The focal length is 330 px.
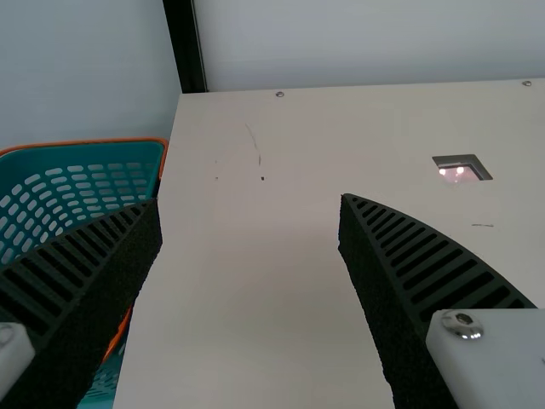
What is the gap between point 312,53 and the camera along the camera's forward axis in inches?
23.37

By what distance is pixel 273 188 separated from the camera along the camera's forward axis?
1.376ft

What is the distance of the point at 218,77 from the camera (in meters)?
0.619

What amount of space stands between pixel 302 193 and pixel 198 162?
0.494 ft

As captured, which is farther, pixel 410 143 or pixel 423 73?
pixel 423 73

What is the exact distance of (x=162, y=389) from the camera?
0.263 metres

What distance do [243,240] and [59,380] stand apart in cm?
29.2

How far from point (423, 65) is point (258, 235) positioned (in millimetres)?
484

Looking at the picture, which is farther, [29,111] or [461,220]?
[29,111]

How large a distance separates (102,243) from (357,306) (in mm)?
260

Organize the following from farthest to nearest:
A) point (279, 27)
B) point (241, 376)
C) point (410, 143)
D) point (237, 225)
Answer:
point (279, 27) > point (410, 143) > point (237, 225) > point (241, 376)

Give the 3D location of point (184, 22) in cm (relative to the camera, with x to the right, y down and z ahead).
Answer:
(-13.4, -26.9, 50.2)

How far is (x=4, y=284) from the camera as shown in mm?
79

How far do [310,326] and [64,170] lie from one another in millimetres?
553

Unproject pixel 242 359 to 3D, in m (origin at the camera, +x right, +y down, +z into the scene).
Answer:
(-0.026, 0.135, 0.279)

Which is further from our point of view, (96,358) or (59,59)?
(59,59)

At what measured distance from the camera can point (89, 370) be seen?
0.284 ft

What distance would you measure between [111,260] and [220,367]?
0.710ft

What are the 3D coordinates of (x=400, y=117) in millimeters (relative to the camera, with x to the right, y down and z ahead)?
(200, -128, 516)

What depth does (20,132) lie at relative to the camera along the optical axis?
672mm

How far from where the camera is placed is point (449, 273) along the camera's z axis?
0.086 m

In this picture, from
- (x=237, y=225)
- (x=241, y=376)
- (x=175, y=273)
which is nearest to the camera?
(x=241, y=376)

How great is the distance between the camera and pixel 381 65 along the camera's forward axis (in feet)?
2.015
